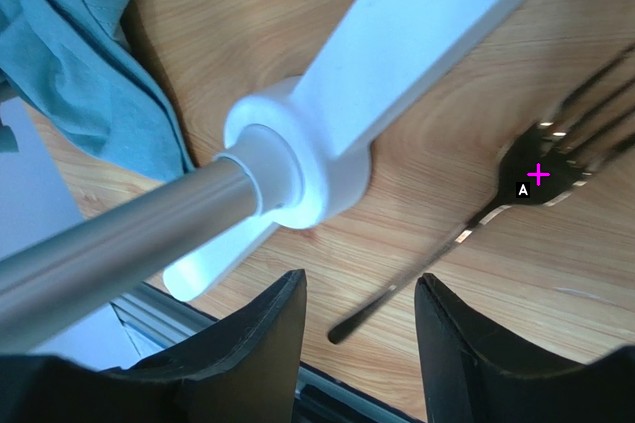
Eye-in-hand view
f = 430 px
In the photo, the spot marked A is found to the right of the gripper.
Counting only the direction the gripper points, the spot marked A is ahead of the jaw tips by 1.7 cm.
